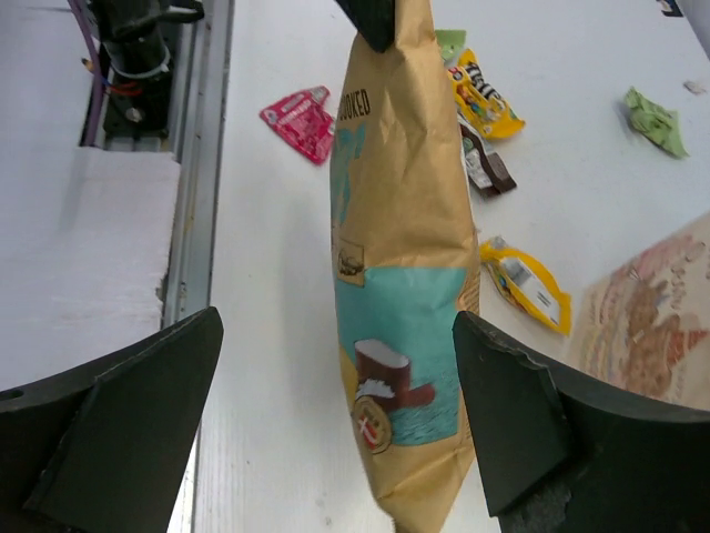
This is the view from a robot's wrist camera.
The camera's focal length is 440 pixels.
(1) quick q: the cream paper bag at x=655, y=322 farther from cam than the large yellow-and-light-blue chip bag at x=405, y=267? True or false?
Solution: True.
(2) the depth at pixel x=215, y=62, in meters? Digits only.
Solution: 0.548
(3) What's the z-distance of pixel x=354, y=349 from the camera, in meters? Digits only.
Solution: 0.220
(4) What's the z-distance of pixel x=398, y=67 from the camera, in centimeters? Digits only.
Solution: 17.0
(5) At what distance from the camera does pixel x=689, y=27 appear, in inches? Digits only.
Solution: 26.4
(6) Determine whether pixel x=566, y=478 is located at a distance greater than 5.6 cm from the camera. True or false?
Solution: True.
